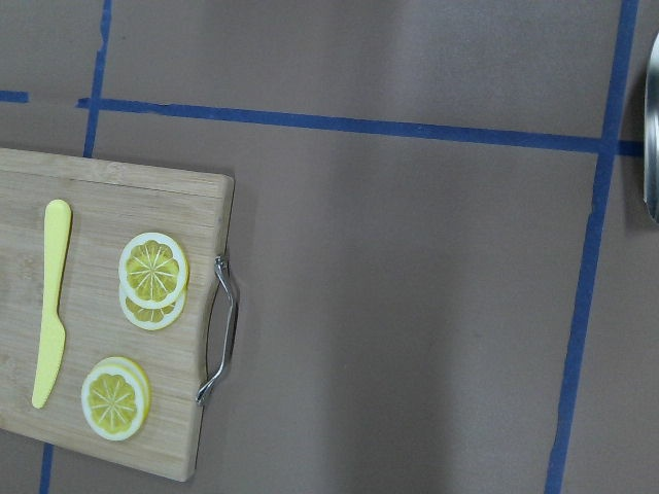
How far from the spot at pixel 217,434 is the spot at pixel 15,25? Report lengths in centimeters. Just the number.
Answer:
40.3
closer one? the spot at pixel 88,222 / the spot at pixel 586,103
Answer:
spot at pixel 586,103
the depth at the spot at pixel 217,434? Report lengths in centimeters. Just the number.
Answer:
37.7
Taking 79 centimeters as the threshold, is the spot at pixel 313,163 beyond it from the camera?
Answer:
No
